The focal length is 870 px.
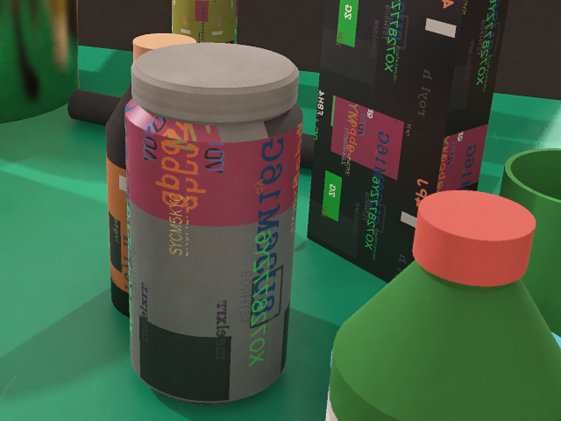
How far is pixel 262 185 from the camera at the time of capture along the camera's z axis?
0.344 meters

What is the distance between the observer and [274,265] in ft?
1.203

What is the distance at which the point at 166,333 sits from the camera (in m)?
0.370

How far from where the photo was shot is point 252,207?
1.133 ft

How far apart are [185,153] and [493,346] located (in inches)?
5.96

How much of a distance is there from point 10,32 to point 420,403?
0.539m

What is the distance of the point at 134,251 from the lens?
369 millimetres

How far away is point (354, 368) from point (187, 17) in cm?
58.0

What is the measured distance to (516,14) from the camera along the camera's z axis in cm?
97.4

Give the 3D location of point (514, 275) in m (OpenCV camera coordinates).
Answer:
(0.060, 0.017, 0.225)

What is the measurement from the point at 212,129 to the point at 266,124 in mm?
22

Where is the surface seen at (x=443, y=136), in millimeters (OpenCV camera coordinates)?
(81, -37, 439)

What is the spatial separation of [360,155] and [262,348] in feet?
0.489

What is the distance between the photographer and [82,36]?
3.621ft

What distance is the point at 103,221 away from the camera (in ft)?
1.793

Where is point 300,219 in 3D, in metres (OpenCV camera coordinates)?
(0.013, 0.006, 0.564)

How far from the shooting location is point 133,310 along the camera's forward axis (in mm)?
384

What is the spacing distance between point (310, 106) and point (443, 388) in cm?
56.4
